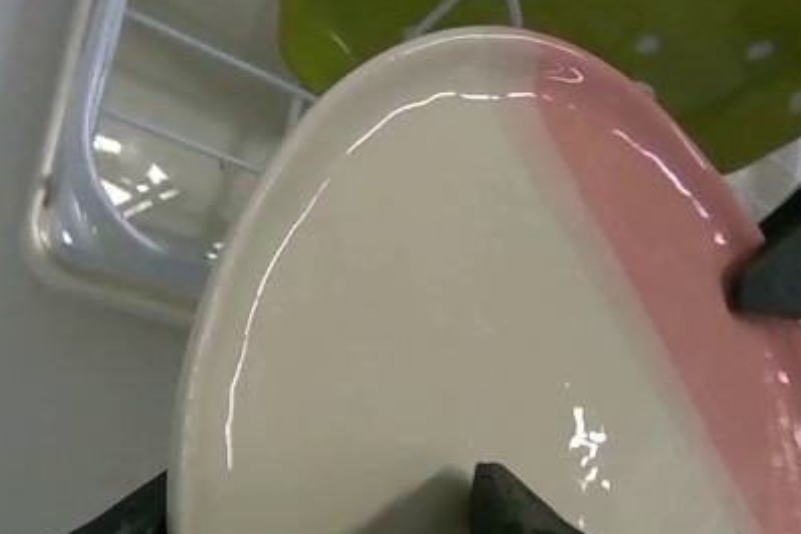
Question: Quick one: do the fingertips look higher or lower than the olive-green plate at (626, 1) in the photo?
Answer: Lower.

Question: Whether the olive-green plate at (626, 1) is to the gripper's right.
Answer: Yes

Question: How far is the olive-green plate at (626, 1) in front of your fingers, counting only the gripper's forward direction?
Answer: 14.3 centimeters forward.

